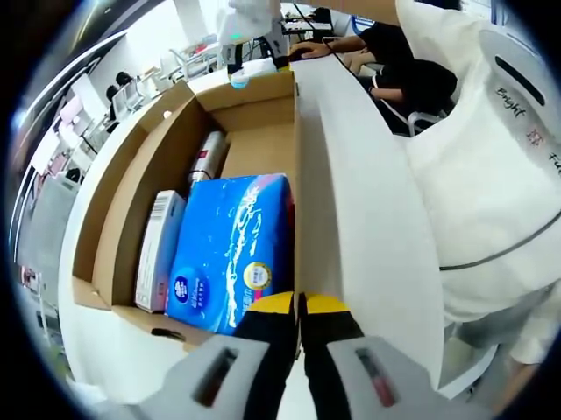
How far does the camera sit from the shoe box located at (x=209, y=128), in meters? Roughly is fine.
Answer:
Maybe 0.25 m.
What's the front-to-back distance from the point at (x=245, y=334) to the point at (x=233, y=122), relative to the camera, in meters? Roughly is fine.
Answer:
Something like 0.20 m.
Under 0.3 m from the camera, the point at (x=372, y=155)? Write 1 for yes and 0 for no.
Answer:
1
For this image, determine the depth of the point at (x=184, y=234). Measure in meters. Roughly is fine.
Answer:
About 0.14 m.
